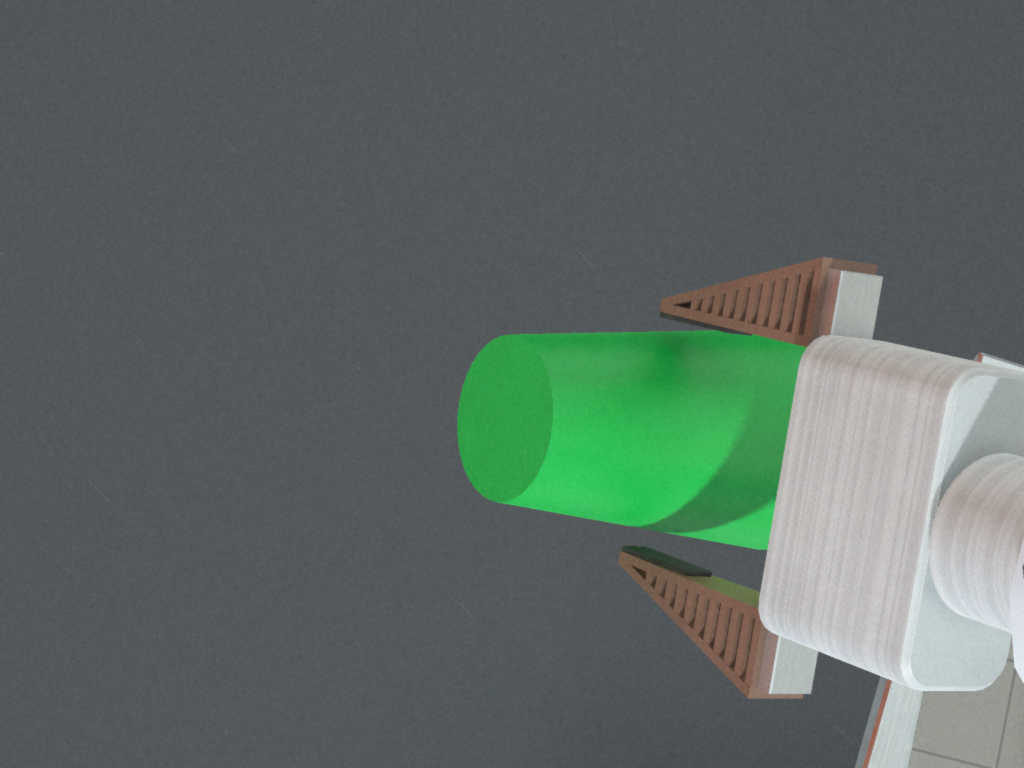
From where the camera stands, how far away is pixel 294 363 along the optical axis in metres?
1.723

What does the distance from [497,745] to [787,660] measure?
3.401 ft

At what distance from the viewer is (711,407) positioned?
676 mm

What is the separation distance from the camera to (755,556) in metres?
1.688

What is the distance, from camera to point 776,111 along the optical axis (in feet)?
5.866

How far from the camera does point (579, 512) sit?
0.677 metres

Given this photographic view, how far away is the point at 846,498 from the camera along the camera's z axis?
592 mm

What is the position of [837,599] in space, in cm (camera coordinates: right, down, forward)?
(8.7, 5.7, 59.2)

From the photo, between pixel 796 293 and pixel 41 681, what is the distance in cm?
113.5

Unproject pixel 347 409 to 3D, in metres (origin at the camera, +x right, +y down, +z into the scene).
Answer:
(-0.127, 0.020, 1.714)

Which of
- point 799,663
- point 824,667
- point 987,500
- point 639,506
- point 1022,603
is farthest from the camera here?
point 824,667

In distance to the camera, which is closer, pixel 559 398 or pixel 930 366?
pixel 930 366

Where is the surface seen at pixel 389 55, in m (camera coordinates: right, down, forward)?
(-0.099, -0.266, 1.796)

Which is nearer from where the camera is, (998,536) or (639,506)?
(998,536)

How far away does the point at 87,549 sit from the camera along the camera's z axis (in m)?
1.680

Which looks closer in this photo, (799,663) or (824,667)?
(799,663)

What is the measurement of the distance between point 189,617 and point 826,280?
111.5 centimetres

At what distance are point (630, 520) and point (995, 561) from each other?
164 mm

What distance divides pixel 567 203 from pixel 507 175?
0.053 m

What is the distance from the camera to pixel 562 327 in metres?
1.735

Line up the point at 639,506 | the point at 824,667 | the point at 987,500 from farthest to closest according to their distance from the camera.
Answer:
the point at 824,667 → the point at 639,506 → the point at 987,500

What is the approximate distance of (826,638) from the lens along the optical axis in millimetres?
595

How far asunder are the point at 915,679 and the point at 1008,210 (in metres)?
1.249
